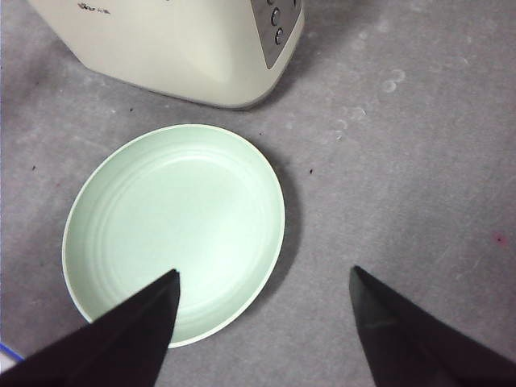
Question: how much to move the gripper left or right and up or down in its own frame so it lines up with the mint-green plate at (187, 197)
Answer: It's 7.5 centimetres to the left and 5.9 centimetres down.

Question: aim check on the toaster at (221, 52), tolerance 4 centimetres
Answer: no

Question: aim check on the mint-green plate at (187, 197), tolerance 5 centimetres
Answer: no

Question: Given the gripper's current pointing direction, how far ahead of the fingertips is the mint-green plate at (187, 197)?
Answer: 22.0 centimetres or so.

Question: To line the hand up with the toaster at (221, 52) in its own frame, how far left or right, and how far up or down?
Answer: Aligning the claw with the toaster at (221, 52) in the tool frame takes 3.6 centimetres to the left and 7.1 centimetres up.

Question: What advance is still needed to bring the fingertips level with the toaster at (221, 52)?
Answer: Roughly 21.4 centimetres.

